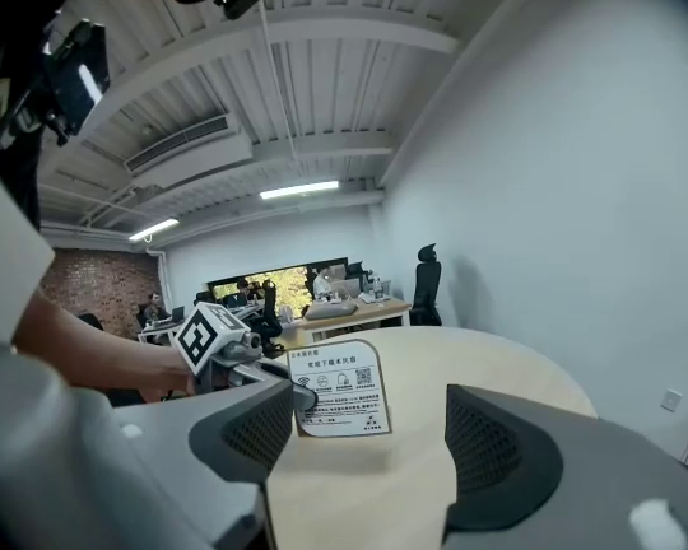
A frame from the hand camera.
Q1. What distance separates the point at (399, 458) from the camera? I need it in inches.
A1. 8.9

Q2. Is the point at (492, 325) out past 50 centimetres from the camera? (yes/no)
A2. Yes.

